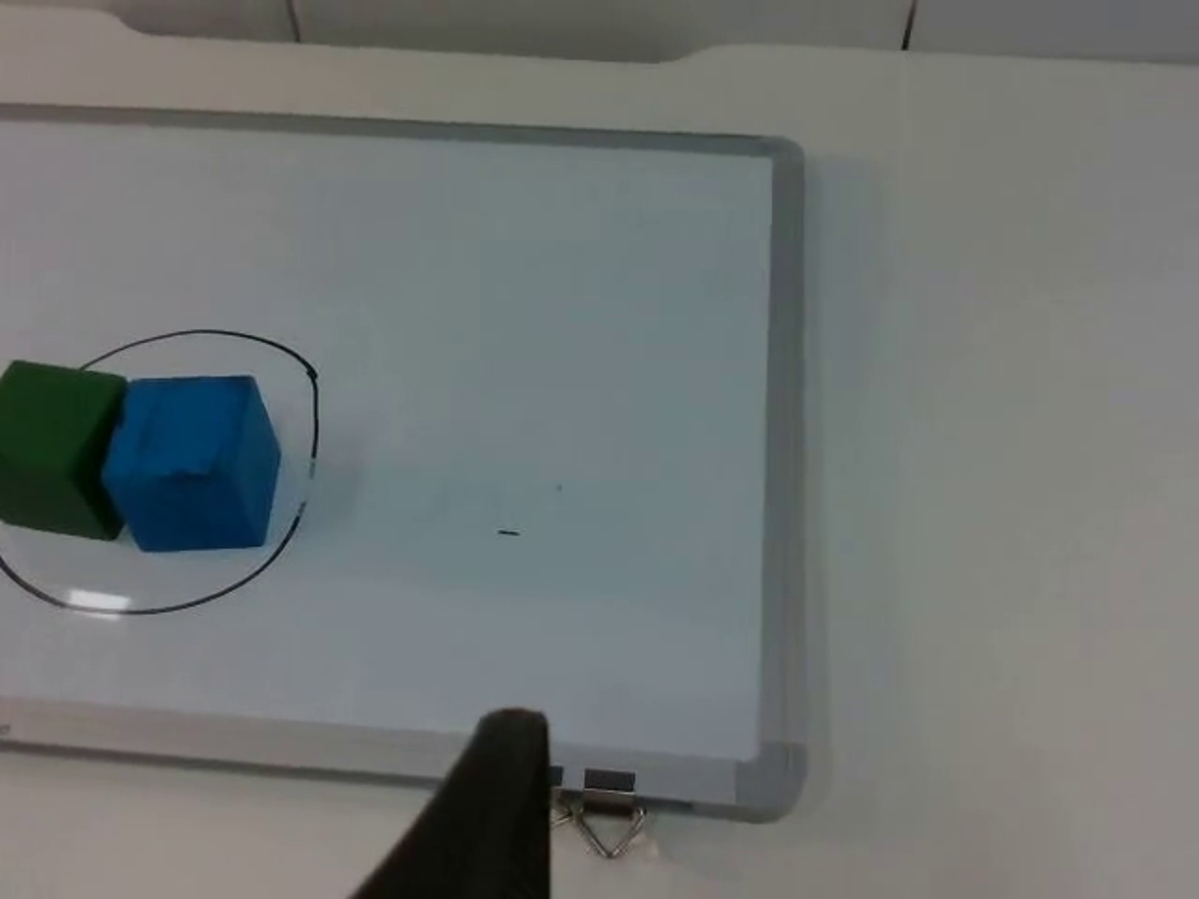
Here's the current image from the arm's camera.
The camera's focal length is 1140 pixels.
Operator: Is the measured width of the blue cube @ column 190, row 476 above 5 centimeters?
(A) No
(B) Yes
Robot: B
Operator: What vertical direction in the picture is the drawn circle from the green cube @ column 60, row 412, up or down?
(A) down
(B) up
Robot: A
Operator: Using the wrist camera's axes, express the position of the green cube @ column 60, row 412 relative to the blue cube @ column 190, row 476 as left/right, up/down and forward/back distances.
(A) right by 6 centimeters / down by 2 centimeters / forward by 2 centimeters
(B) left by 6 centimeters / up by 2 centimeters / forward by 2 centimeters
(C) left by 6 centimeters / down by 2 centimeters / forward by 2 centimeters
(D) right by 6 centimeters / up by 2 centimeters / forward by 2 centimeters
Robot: B
